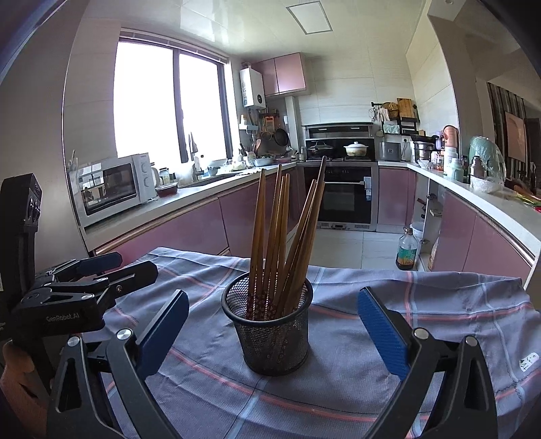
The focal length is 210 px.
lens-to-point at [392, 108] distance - 1.90 m
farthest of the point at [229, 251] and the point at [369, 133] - the point at [369, 133]
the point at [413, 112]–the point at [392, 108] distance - 0.29 m
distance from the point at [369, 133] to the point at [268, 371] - 2.72 m
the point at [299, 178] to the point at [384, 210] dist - 1.04 m
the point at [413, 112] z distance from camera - 1.81 m
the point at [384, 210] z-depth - 2.05 m
